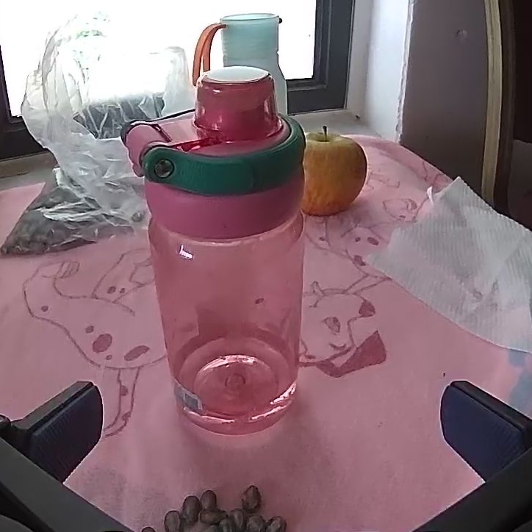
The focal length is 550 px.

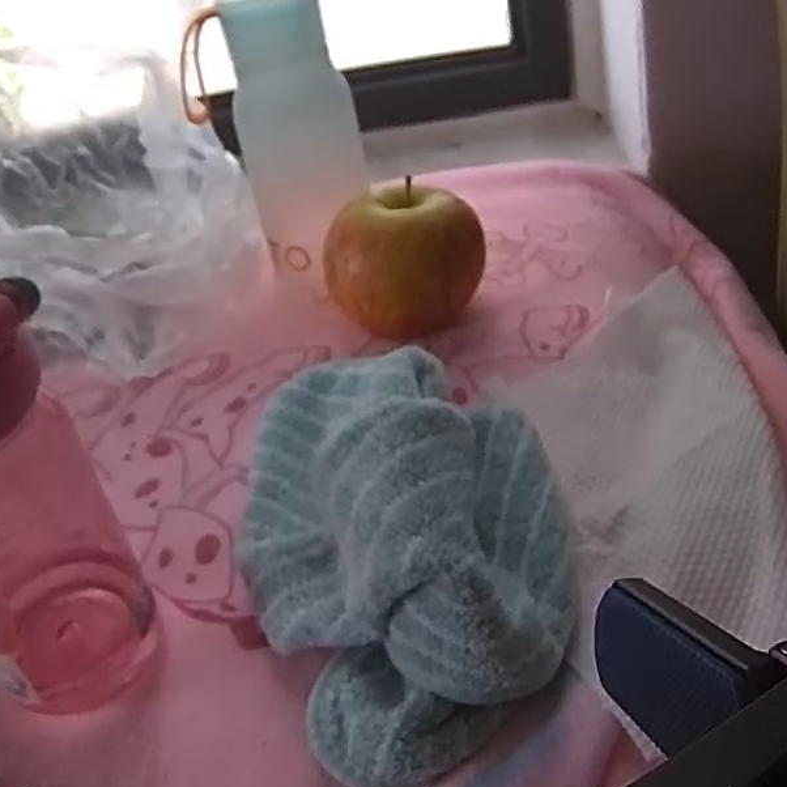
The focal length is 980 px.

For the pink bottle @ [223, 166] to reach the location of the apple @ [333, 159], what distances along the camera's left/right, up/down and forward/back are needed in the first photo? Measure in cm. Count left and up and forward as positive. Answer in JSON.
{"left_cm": -7, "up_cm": 5, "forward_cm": 26}
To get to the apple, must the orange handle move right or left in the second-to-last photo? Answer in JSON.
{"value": "right"}
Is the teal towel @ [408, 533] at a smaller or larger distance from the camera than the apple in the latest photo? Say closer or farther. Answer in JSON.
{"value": "closer"}
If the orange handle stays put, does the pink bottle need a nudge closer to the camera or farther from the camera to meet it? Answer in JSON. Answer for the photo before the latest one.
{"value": "farther"}
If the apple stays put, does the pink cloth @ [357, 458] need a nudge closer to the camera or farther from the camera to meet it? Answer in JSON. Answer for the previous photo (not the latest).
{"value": "farther"}
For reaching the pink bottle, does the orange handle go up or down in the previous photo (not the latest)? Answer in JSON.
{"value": "down"}
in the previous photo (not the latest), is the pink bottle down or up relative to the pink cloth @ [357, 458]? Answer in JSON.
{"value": "up"}
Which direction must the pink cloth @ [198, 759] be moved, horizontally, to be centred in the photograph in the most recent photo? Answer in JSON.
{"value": "right"}
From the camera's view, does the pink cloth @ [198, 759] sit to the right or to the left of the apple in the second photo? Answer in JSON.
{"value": "left"}
